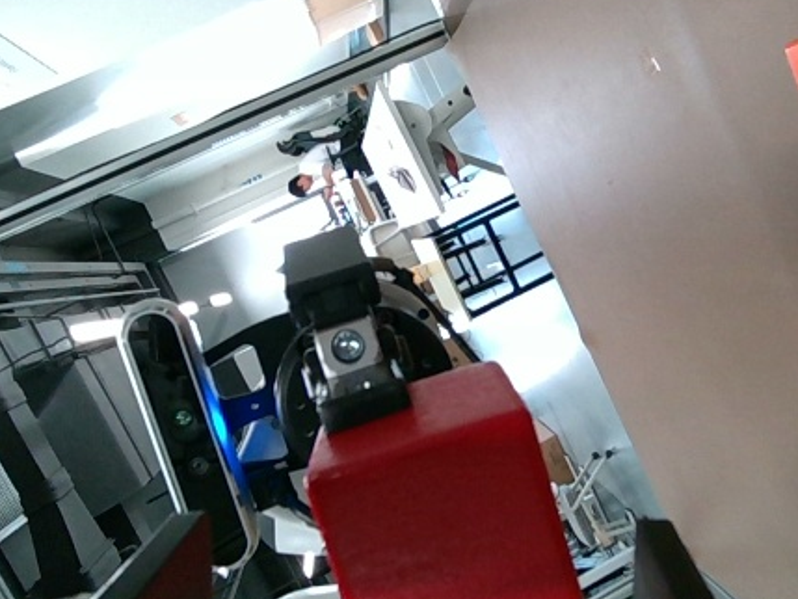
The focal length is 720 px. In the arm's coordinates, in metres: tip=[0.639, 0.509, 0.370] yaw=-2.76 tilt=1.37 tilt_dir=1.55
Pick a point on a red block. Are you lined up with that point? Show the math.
Red block: pixel (445, 518)
Going straight down, the gripper lands at: (508, 491)
Gap right in the image: about -0.002 m
Gap up in the image: about -0.007 m
Image right, in the arm's axes = (cos(yaw), sin(yaw)) = (cos(-2.76), sin(-2.76)) = (-0.928, -0.372)
Image up, in the arm's axes = (-sin(yaw), cos(yaw)) = (0.372, -0.928)
Move = gap right * image right + gap up * image up = -0.002 * (-0.928, -0.372) + (-0.007) * (0.372, -0.928) = (-0.001, 0.007) m
New position = tip + move = (0.639, 0.509) + (-0.001, 0.007) = (0.638, 0.516) m
Distance to move = sqrt((-0.001)^2 + 0.007^2) = 0.007 m
Lined up (within 0.02 m)? 0.007 < 0.02, so yes
